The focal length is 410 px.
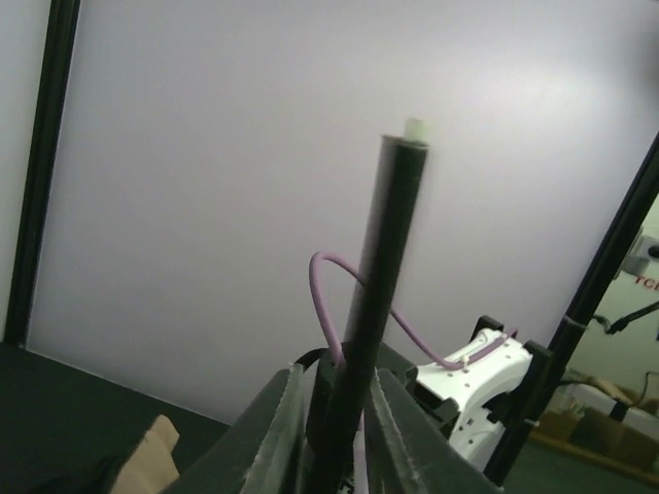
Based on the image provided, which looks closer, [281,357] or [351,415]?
[351,415]

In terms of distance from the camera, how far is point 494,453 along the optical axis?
78.3cm

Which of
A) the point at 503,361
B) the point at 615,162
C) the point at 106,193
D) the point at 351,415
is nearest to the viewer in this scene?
the point at 351,415

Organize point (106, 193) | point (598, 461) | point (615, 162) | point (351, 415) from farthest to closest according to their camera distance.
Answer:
1. point (598, 461)
2. point (106, 193)
3. point (615, 162)
4. point (351, 415)

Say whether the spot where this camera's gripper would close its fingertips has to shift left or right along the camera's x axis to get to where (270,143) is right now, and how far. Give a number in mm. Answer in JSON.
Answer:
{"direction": "left", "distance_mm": 106}

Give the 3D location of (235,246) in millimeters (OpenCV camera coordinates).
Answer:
(-178, -7, 756)

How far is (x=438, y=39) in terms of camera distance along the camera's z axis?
0.648 meters

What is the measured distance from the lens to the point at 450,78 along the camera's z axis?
658 millimetres

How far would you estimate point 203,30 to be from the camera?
68.0 centimetres

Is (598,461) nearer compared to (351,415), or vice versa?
(351,415)

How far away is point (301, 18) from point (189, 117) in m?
0.255

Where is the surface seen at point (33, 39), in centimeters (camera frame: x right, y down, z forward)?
(-49.0, -34.7, 65.9)

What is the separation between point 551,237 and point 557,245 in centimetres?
1.9

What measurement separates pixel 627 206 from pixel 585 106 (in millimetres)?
182

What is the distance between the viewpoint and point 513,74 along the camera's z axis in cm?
64.8

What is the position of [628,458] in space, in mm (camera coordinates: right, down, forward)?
(1944, 1360, 2607)

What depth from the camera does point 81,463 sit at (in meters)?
0.609

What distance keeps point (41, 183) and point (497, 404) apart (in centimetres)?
84.9

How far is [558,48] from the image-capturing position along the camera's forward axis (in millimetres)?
633

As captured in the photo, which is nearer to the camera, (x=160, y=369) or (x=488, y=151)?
(x=488, y=151)

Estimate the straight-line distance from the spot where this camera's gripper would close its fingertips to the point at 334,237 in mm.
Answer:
640

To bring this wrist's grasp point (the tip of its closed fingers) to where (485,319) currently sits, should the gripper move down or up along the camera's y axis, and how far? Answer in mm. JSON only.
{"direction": "down", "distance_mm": 53}

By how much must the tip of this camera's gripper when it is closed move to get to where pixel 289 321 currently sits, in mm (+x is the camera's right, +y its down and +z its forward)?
(-78, 104, 681)

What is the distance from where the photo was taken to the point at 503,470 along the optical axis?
781 mm

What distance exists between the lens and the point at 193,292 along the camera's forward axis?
0.784m

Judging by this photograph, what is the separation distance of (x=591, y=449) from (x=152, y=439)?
10.237ft

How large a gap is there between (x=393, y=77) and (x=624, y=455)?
3.116m
